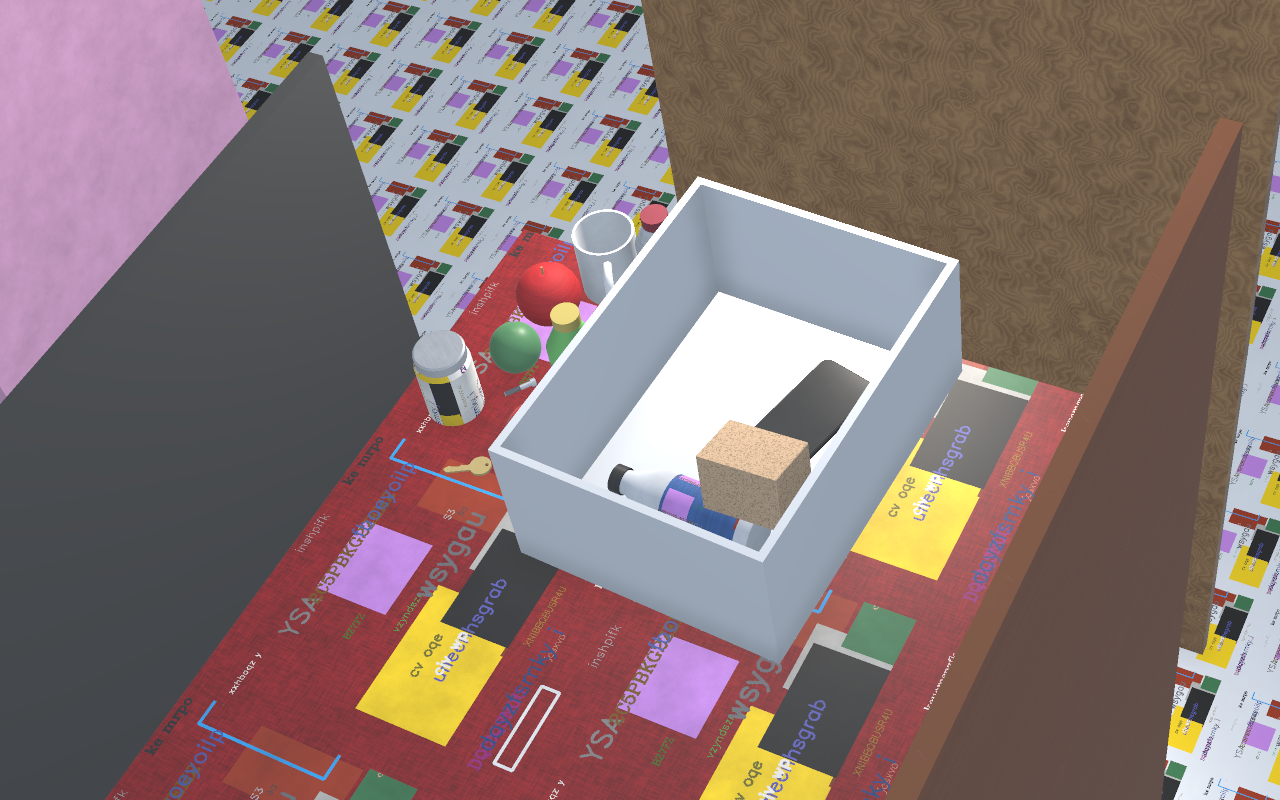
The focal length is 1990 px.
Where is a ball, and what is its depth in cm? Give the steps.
Pixel: (515, 347)
Opposite edges: (489, 347), (540, 347)
Apparent size = 540 - 489 = 51 px
Actual size ≈ 5.5 cm
Depth = focal length · actual size / apparent size = 1990 · 5.5 / 51 = 214.6 cm
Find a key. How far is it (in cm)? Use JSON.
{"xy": [474, 467], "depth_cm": 209.9}
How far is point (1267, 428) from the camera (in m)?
3.145
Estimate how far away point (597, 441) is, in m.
2.072
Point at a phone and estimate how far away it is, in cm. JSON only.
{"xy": [816, 405], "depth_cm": 207.6}
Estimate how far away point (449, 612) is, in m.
1.989
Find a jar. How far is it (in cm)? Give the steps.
Pixel: (447, 378)
Opposite edges: (432, 332), (462, 423)
Apparent size = √((462 - 432)² + (423 - 332)²) = 96 px
Actual size ≈ 10.5 cm
Depth = focal length · actual size / apparent size = 1990 · 10.5 / 96 = 217.7 cm
